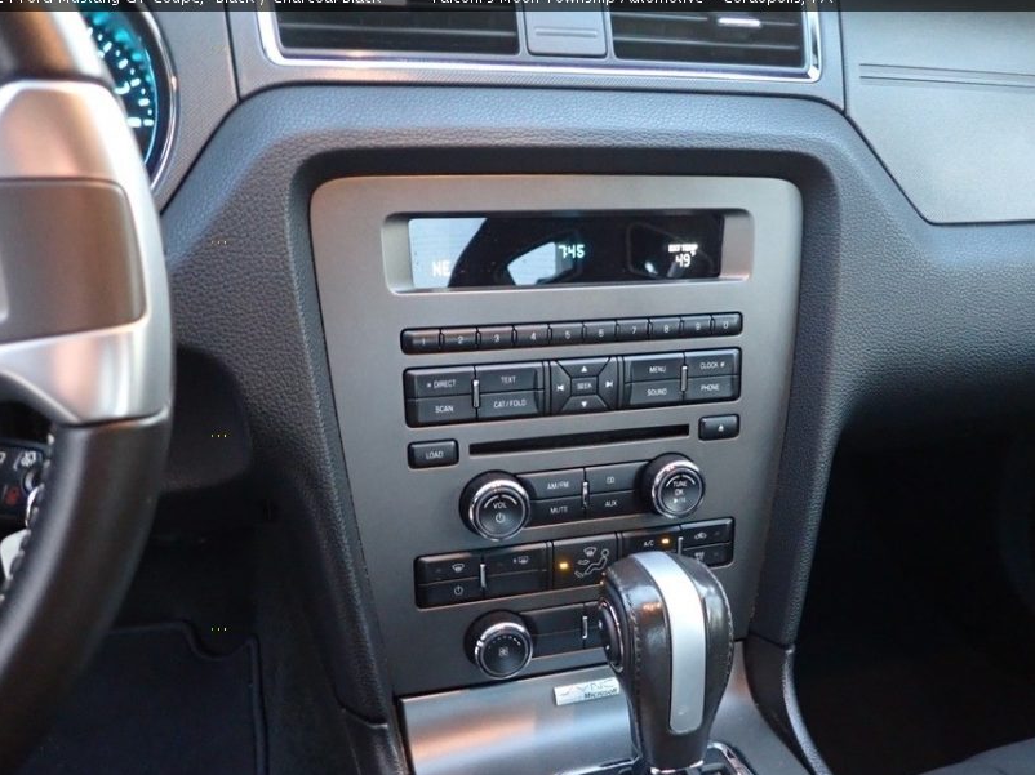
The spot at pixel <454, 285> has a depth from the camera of 0.76 metres.
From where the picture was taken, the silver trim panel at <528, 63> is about 0.75 metres away.
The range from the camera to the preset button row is 0.78 metres.
